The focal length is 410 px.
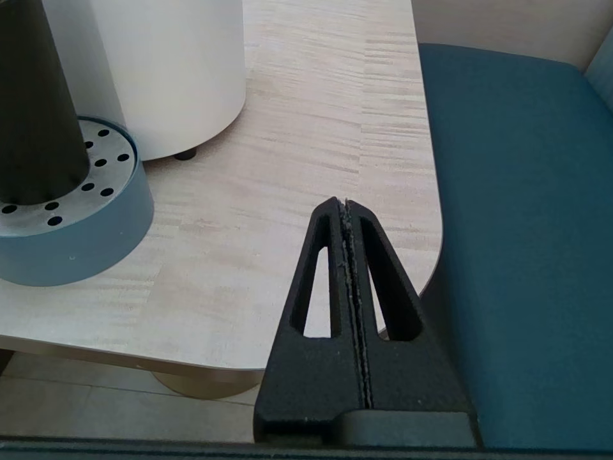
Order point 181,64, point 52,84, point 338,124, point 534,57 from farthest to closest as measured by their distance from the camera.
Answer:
point 534,57, point 338,124, point 181,64, point 52,84

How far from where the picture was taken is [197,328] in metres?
0.246

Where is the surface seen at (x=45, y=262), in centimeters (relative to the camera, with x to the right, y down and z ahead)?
(-15.4, 1.9, 24.0)

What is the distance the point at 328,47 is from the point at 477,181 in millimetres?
401

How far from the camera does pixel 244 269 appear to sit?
10.86 inches

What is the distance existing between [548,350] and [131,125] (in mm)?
551

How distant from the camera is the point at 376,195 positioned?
33.2 cm

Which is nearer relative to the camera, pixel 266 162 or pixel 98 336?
pixel 98 336

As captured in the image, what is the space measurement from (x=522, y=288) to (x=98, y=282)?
1.831ft

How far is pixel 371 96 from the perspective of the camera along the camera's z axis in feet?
1.425

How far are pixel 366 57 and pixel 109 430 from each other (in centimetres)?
93.3

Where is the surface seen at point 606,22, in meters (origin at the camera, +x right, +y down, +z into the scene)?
(0.798, -0.552, 1.088)

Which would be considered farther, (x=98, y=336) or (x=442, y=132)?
(x=442, y=132)

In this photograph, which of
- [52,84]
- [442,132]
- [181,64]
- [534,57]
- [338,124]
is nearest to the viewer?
[52,84]

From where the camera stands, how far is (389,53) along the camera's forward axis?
50.2 cm

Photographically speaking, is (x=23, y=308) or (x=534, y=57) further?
(x=534, y=57)

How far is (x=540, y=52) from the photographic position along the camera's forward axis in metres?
1.186

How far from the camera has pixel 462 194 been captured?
725 mm

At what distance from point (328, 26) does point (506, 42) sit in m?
0.897

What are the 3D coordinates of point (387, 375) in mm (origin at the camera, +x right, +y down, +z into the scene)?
(14, 26, 73)

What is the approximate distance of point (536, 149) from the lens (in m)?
0.822

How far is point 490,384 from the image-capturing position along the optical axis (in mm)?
497

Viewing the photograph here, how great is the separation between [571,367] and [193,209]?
0.506m
